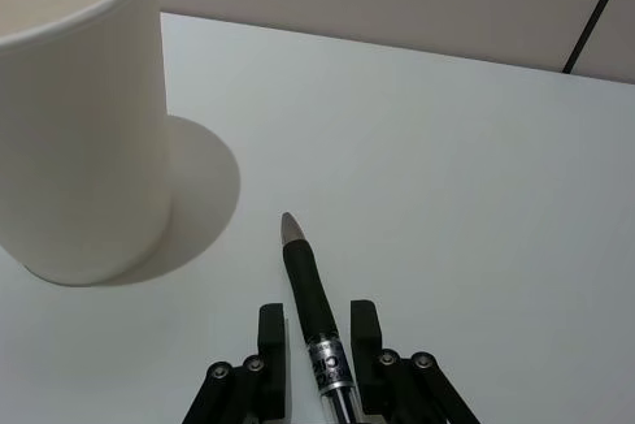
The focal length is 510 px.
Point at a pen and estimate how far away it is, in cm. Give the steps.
Position in the image: (333, 375)
Opposite edges: (299, 324), (331, 315)
Size in pixels = √((331 − 299)² + (324 − 315)²) = 33 px
True size ≈ 1.2 cm
Distance from the camera = focal length × true size ÷ size in pixels = 510 × 1.2 ÷ 33 = 18.5 cm
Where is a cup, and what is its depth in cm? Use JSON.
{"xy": [30, 108], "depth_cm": 12.7}
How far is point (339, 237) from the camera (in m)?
0.22
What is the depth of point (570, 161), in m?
0.26
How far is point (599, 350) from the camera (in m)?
0.19
